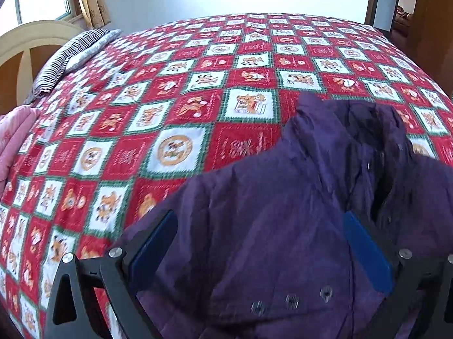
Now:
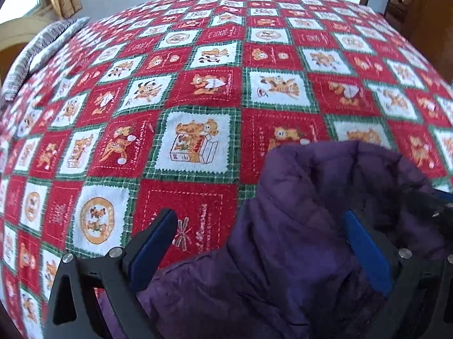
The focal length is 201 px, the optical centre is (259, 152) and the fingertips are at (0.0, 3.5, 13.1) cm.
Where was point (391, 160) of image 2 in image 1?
[371, 108]
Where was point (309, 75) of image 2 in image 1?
[320, 73]
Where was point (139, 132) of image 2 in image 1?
[209, 99]
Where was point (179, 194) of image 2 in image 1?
[243, 129]
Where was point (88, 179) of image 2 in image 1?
[167, 126]
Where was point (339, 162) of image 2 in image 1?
[339, 108]
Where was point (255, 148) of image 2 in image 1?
[289, 108]
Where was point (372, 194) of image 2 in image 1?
[362, 127]
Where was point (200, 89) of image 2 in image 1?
[248, 79]
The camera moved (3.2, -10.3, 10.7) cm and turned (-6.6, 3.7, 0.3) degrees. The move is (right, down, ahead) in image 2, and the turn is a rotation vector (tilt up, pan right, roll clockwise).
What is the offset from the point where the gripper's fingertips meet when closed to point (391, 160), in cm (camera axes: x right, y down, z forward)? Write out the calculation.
Match in image 1: (371, 108)
Lens distortion: too large to triangulate
Estimated depth ≈ 15.0 cm
Right of the camera ≈ 11.8 cm
Down from the camera ≈ 0.7 cm
From the fingertips = (right, down, depth) − fingertips = (11.8, 0.7, 15.0) − (0.0, 3.5, 13.1) = (11.8, -2.8, 1.9) cm
If I closed now, would that point be between the fingertips? no
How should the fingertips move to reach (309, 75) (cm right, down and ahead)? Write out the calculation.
Match in image 1: (320, 73)
Lens distortion: too large to triangulate
Estimated depth ≈ 27.5 cm
Right of the camera ≈ 7.5 cm
Down from the camera ≈ -11.5 cm
From the fingertips = (right, down, depth) − fingertips = (7.5, -11.5, 27.5) − (0.0, 3.5, 13.1) = (7.5, -15.0, 14.4) cm
If I closed now, would that point be between the fingertips? no
